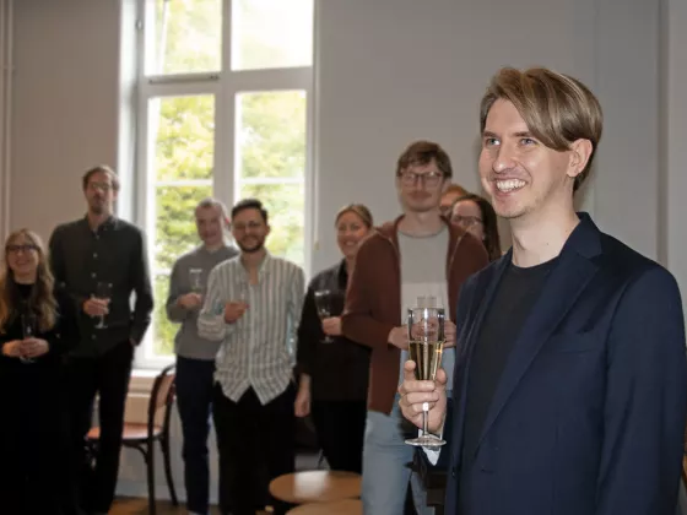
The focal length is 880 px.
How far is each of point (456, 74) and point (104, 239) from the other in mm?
2269

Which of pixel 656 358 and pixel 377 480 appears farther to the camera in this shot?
pixel 377 480

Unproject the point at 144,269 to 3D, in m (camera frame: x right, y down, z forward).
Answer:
(-1.18, 0.07, 5.25)

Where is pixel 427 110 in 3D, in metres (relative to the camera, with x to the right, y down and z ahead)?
(0.49, -0.86, 5.17)

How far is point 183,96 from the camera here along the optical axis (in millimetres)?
6126

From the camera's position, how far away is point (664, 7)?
370 centimetres

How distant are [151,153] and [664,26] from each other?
3.69 meters

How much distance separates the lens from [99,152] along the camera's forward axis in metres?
6.00

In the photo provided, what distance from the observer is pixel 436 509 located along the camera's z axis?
2288 mm

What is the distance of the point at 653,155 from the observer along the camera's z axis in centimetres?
465

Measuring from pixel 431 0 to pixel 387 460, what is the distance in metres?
3.19

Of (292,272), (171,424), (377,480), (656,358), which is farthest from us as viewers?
(171,424)

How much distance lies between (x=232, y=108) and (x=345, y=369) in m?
2.48

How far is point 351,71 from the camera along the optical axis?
17.3ft

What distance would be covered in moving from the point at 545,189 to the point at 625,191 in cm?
353

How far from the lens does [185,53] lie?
6.17m

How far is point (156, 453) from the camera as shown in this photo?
18.8 feet

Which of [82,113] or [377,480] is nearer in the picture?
[377,480]

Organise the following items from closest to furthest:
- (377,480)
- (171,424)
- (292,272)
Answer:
(377,480), (292,272), (171,424)

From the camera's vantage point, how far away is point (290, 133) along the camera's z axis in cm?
592

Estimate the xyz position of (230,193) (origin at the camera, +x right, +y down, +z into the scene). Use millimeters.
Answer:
(-767, -436, 5972)

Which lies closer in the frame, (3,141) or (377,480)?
(377,480)

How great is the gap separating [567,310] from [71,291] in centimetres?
429
